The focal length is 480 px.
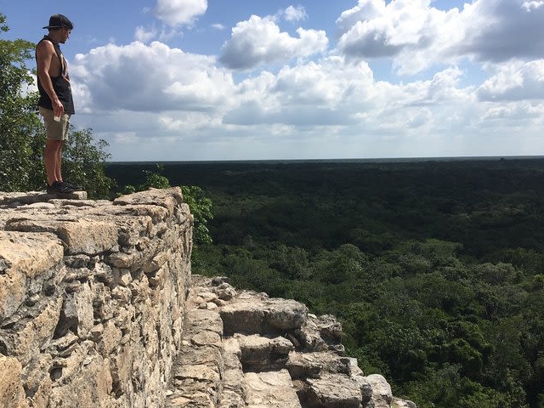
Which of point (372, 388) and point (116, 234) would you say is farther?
point (372, 388)

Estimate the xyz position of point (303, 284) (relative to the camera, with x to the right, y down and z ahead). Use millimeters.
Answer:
(2337, 5880, 35242)

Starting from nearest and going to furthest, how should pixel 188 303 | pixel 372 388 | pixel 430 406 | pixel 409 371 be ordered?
pixel 188 303 < pixel 372 388 < pixel 430 406 < pixel 409 371

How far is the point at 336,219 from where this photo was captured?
60.4m

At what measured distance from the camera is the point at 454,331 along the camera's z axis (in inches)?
1105

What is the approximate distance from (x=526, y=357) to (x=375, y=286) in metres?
11.5

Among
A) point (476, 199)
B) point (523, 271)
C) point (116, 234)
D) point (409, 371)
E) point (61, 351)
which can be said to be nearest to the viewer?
point (61, 351)

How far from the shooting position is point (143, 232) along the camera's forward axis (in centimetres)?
405

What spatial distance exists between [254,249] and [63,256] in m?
43.5

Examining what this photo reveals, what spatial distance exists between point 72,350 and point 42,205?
2.13 metres

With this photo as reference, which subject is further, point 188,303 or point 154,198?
point 188,303

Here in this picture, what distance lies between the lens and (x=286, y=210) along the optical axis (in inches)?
2497

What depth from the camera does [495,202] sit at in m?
70.0

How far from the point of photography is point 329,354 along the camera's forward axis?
849cm

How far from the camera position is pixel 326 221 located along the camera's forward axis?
60034mm

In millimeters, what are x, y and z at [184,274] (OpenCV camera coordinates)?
(-1223, 976, 6736)

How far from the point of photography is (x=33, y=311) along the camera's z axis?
2.36 metres

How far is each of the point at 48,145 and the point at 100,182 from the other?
392 inches

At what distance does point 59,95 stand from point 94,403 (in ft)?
9.72

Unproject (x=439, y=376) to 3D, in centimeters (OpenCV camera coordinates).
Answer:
(805, 830, 2310)

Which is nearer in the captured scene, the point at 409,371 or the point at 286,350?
the point at 286,350

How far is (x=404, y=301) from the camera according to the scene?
3267 cm

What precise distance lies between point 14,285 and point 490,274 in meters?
40.9
